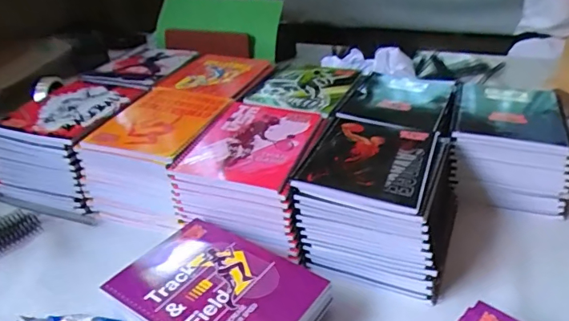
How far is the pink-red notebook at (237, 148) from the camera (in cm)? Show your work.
Endpoints: (169, 172), (322, 118)
Physical size ≈ 22.0 cm
Apparent size = sqrt((322 - 169)^2 + (172 - 118)^2) = 162 px
Focal length ≈ 470 px
Distance = focal length * physical size / apparent size = 470 * 22.0 / 162 = 63.8 cm
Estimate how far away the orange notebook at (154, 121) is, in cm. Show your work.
Endpoints: (79, 146), (231, 100)
Physical size ≈ 23.6 cm
Apparent size = sqrt((231 - 79)^2 + (146 - 100)^2) = 159 px
Distance = focal length * physical size / apparent size = 470 * 23.6 / 159 = 69.8 cm
